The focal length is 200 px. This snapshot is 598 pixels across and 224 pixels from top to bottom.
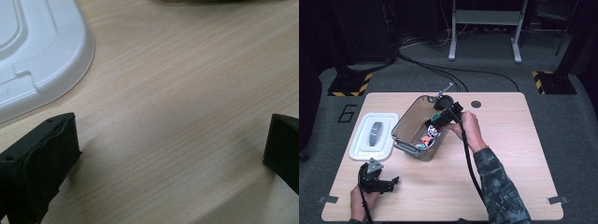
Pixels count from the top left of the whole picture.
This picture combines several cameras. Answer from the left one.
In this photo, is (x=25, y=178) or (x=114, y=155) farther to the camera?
(x=114, y=155)

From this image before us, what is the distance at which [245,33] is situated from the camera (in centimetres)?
13.5

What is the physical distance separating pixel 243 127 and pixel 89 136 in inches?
3.17

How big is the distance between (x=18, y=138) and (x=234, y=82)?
0.12 metres

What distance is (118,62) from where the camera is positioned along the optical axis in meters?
0.12

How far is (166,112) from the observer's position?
0.361 feet

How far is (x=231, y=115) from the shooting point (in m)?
0.11

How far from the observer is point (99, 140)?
104 mm

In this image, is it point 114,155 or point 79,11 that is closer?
point 114,155

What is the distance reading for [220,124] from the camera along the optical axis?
4.19 inches

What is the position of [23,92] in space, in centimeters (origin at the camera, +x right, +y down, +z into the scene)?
(-6.4, -1.0, 10.4)

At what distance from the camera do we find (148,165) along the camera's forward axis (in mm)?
98

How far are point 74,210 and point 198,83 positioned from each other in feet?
0.30

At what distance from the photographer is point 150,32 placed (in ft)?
0.45

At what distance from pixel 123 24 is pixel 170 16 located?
0.110 feet

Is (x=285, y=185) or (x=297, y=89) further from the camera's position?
(x=297, y=89)

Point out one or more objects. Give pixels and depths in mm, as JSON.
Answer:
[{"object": "white lid", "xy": [11, 60], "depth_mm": 118}]

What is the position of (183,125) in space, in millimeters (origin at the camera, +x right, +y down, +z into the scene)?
(18, 7, 107)
